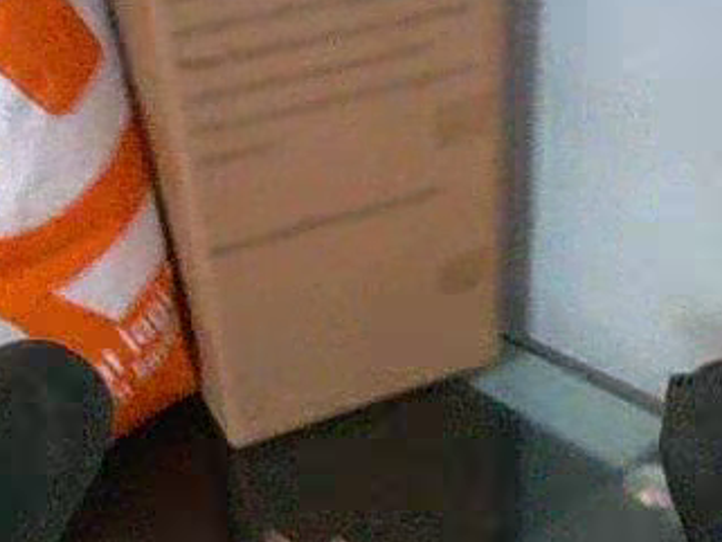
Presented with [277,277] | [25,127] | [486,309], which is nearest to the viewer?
[25,127]

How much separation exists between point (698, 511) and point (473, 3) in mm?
385

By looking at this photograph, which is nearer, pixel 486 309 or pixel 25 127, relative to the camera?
pixel 25 127

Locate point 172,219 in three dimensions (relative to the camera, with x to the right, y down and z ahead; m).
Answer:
(-0.097, -0.026, 0.467)

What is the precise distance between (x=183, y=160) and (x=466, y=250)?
0.569 feet

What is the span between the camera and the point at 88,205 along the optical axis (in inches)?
16.78

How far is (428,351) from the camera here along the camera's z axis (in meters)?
0.535

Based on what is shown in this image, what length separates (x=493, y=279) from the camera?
535 mm

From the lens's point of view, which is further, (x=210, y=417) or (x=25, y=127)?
(x=210, y=417)

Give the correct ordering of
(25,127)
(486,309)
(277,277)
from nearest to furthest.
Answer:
(25,127)
(277,277)
(486,309)

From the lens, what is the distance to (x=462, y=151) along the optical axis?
18.97 inches

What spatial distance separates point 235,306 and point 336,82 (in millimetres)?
123

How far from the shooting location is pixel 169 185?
45.0 centimetres

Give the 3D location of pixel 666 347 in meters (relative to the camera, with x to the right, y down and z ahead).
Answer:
(0.174, 0.044, 0.531)

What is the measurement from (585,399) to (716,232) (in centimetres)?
12.0

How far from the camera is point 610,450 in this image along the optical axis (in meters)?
0.494

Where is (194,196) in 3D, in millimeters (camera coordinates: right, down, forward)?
(-78, -35, 429)

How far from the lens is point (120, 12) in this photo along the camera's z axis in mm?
425

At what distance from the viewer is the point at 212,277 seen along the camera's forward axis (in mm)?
452

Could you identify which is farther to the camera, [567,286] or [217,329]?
[567,286]

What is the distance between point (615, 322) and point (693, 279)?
0.211 feet

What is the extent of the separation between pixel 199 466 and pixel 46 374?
1.379 feet

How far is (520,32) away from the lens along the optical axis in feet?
1.695
